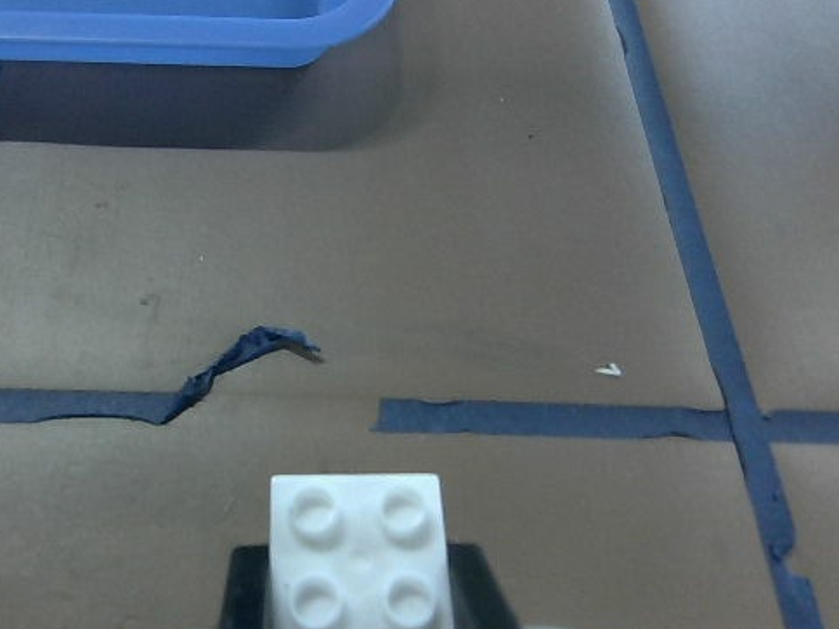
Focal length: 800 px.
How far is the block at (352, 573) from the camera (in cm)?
14.0
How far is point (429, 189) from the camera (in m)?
0.266
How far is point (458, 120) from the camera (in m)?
0.283
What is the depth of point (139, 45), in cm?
25.3
